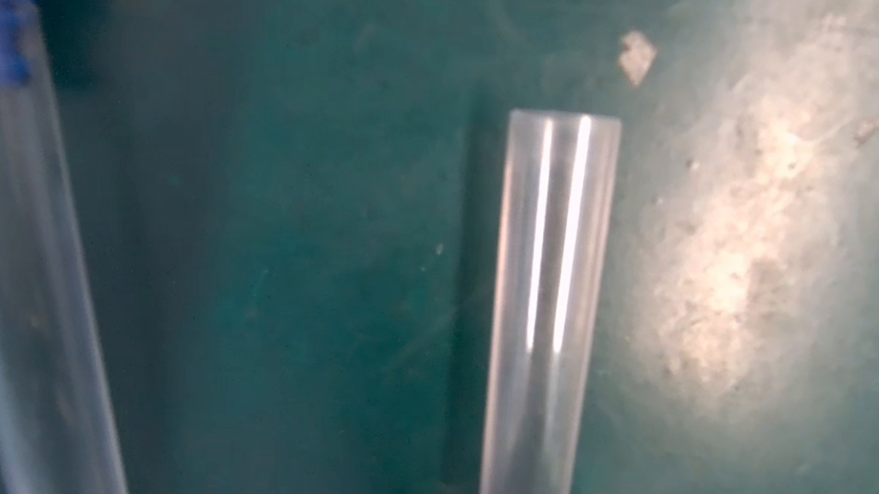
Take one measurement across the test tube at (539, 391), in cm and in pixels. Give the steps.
True size ≈ 1.6 cm
Opposite edges: (488, 388), (583, 395)
Size in pixels = √((583 − 488)² + (395 − 388)²) = 95 px
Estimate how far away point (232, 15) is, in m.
0.07
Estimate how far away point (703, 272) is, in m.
0.08
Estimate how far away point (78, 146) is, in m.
0.08
